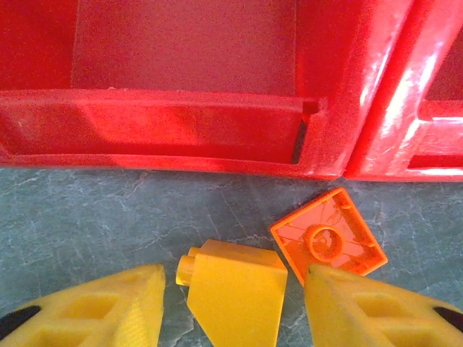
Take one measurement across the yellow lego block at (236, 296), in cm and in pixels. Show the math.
True size ~ 2.9 cm
Opposite edges: (188, 289), (282, 304)
Apparent size = sqrt((282 - 188)**2 + (304 - 289)**2) = 95 px
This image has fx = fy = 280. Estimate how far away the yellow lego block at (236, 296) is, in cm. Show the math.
Distance = focal length * true size / apparent size = 280 * 2.9 / 95 = 8.5 cm
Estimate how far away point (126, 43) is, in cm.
12.4
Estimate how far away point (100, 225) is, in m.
0.12
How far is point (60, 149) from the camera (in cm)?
8.8
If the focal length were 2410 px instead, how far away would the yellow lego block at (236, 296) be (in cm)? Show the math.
Distance = focal length * true size / apparent size = 2410 * 2.9 / 95 = 73.6 cm
